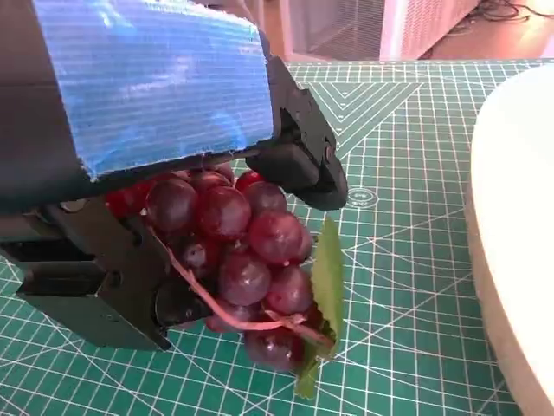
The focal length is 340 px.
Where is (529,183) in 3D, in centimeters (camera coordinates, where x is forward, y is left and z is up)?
(17.5, -13.2, 1.4)

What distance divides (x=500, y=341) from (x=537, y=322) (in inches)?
0.70

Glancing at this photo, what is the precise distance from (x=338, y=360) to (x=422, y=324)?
0.041 m

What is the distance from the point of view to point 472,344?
14.0 cm

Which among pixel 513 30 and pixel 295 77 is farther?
pixel 513 30

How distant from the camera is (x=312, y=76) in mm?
307

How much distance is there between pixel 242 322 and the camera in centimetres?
11.1

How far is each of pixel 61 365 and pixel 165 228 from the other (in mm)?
105

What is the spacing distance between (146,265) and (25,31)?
5.4 centimetres

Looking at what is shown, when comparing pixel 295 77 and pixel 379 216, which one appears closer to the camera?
pixel 379 216

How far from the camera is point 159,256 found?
0.088 meters

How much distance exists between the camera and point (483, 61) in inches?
11.30

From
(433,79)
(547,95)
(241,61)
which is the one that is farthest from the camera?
(433,79)

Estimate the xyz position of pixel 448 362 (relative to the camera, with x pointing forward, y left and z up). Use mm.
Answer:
(136, -70, -62)

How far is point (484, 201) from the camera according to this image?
117 mm

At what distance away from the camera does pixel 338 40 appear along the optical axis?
172.0 centimetres

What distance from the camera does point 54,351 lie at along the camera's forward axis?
0.160 meters

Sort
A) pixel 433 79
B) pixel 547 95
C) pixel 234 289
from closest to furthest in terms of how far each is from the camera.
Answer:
pixel 234 289
pixel 547 95
pixel 433 79

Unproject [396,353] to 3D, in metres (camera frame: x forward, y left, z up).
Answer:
(0.141, -0.051, -0.060)

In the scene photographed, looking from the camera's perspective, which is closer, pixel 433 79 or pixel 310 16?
pixel 433 79

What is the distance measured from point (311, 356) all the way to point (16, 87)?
111mm

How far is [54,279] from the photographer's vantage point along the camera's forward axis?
0.076 meters

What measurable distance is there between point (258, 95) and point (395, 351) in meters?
0.121
